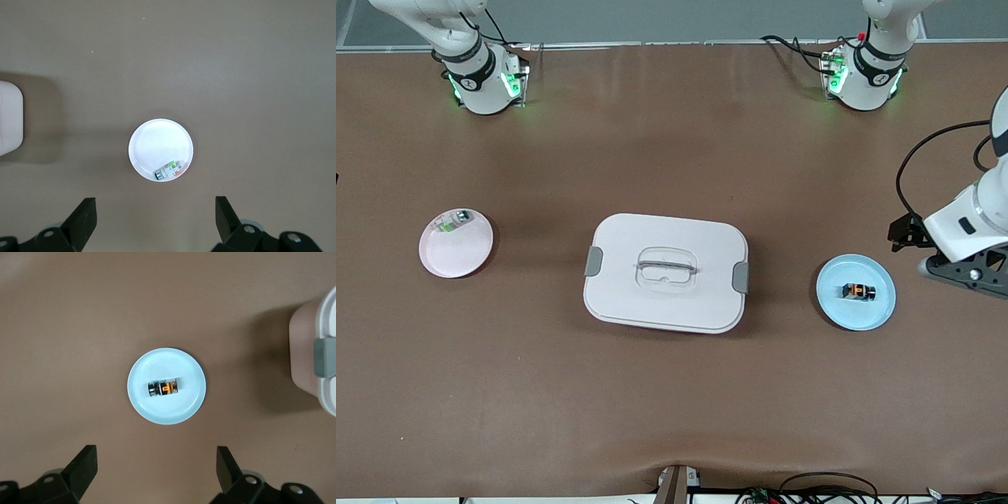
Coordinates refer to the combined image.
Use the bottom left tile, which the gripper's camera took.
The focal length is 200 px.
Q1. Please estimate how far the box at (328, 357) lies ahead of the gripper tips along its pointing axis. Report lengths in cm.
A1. 16.6

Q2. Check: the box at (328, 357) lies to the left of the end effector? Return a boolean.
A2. false

